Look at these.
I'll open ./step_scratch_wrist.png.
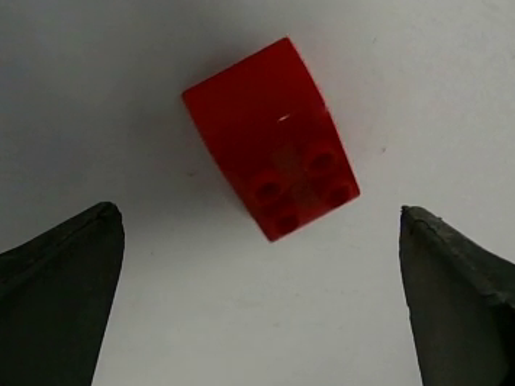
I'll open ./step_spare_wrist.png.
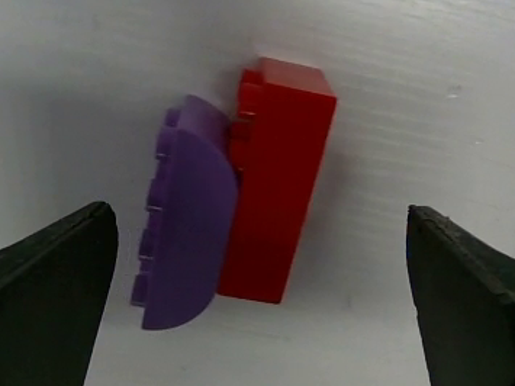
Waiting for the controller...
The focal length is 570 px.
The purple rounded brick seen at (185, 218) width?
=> 2.3 cm
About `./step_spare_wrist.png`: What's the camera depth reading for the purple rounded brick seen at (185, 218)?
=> 15.2 cm
